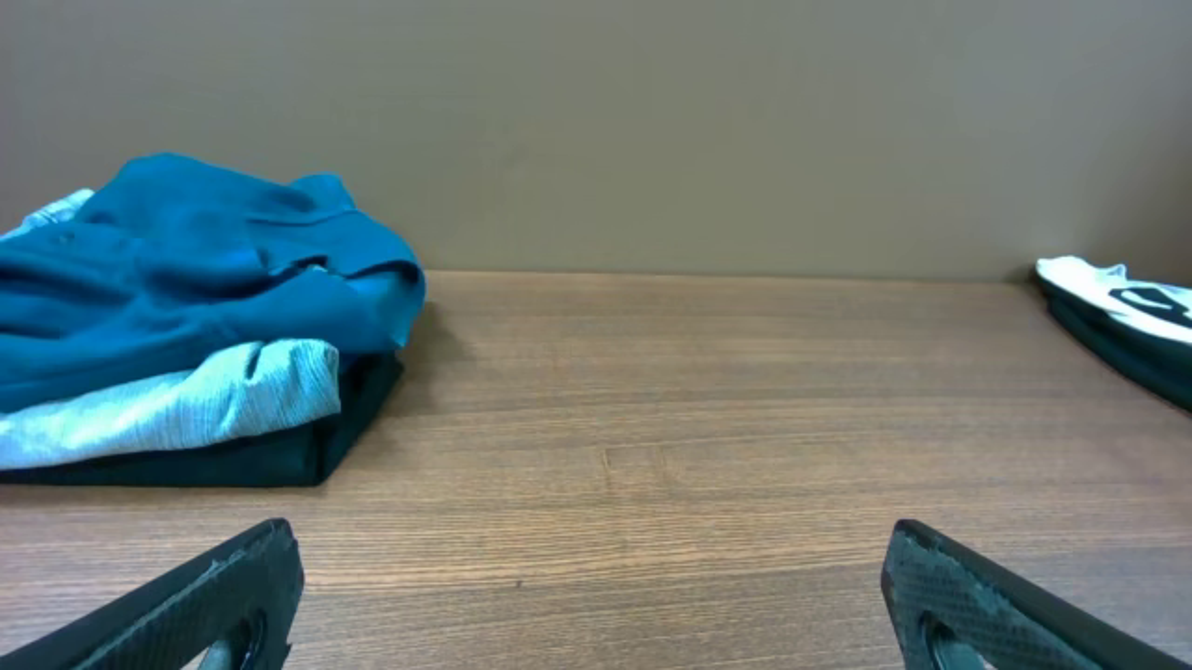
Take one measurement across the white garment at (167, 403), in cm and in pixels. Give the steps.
True span: about 3.8 cm
Edges: (162, 377), (177, 449)
Apparent span = sqrt((177 - 162)^2 + (449 - 377)^2) = 74 px
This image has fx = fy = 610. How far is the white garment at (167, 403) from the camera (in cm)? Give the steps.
Distance = focal length * true span / apparent span = 610 * 3.8 / 74 = 31.3 cm
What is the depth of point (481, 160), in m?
0.561
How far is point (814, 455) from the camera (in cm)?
40.2
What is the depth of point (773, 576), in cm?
31.3
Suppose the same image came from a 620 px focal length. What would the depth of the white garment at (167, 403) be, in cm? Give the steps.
Distance = focal length * true span / apparent span = 620 * 3.8 / 74 = 31.8 cm
